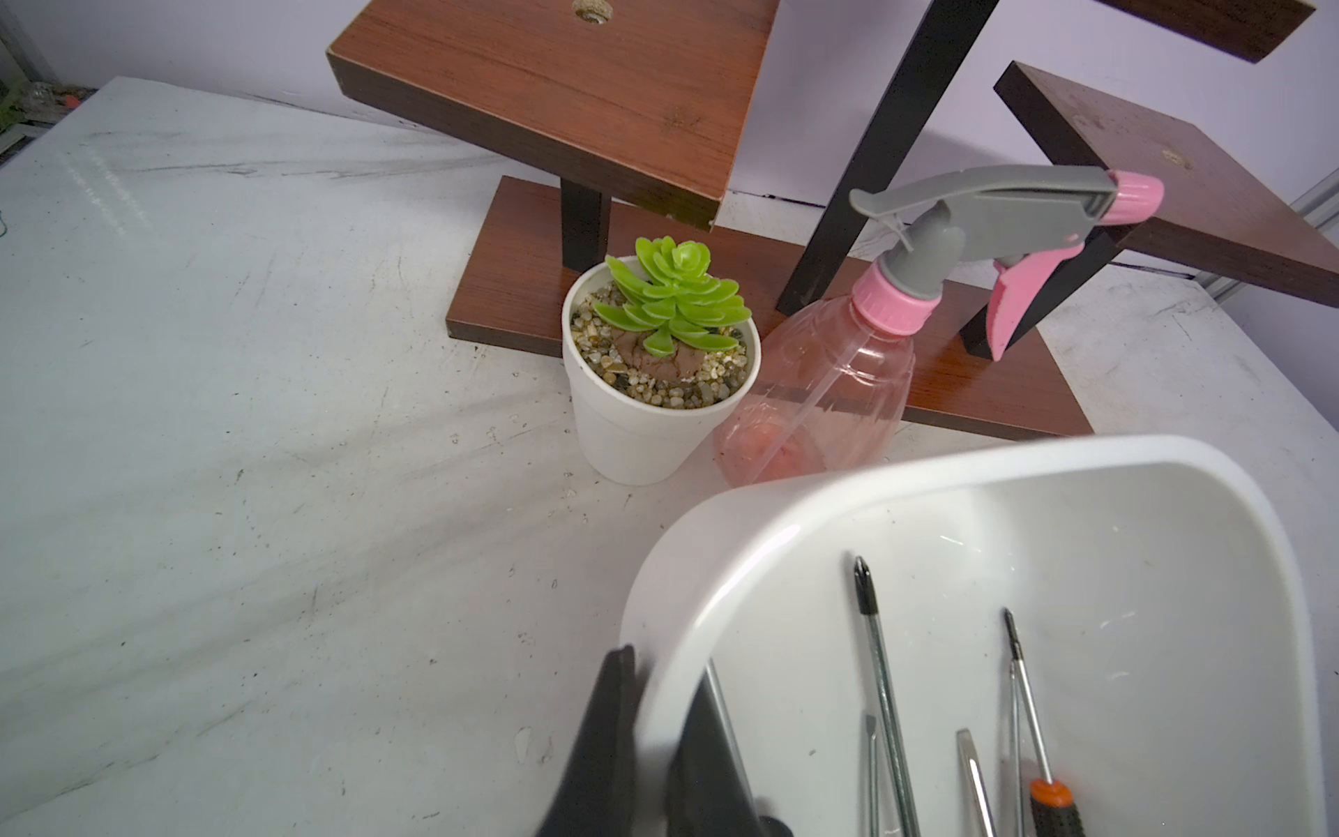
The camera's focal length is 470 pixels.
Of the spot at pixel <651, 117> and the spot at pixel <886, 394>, the spot at pixel <886, 394> is lower.
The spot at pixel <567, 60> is 15.7cm above the tabletop.
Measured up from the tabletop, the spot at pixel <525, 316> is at 1.7cm.
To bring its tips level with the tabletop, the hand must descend 13.5cm.
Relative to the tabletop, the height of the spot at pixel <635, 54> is 16.0cm.
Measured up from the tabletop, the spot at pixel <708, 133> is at 15.4cm.
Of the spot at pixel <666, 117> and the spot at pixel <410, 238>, the spot at pixel <666, 117> is higher.
